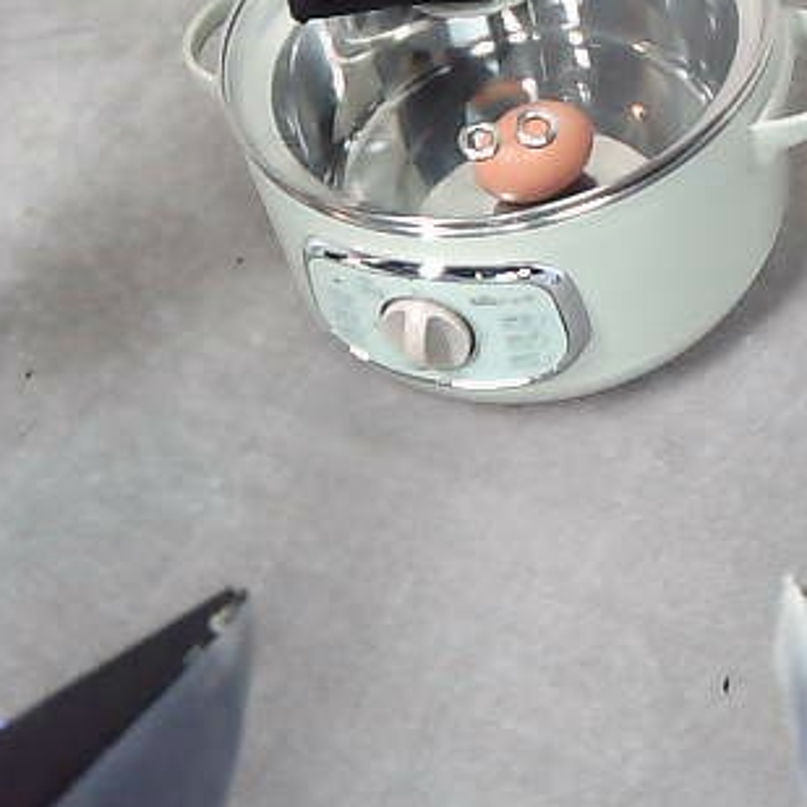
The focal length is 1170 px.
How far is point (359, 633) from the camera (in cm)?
50.1
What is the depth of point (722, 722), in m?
0.457
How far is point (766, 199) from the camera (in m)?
0.511
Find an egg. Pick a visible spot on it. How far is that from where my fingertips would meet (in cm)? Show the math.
Where the fingertips would meet: pixel (536, 618), depth ≈ 13.4 cm
Egg: pixel (536, 152), depth ≈ 53.6 cm
Ahead = object depth - fingertip depth = 53.6 - 13.4 = 40.2 cm
Right of the fingertips ≈ 0.0 cm
Down from the fingertips ≈ -13.5 cm
Straight-line distance = sqrt(ahead^2 + right^2 + down^2) = sqrt(40.2^2 + 0.0^2 + (-13.5)^2) = 42.4 cm
